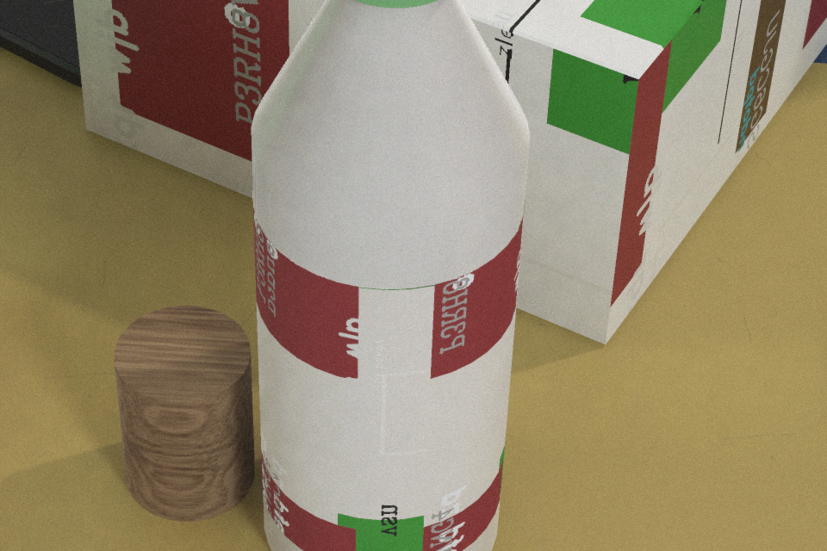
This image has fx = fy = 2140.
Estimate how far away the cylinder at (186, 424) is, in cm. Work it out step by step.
Real span ≈ 5.8 cm
Edges: (179, 305), (192, 521)
Apparent span = √((192 − 179)² + (521 − 305)²) = 216 px
Distance = focal length × real span / apparent span = 2140 × 5.8 / 216 = 57.5 cm
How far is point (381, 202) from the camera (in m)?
0.462
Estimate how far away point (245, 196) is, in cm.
67.2
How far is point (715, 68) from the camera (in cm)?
62.2
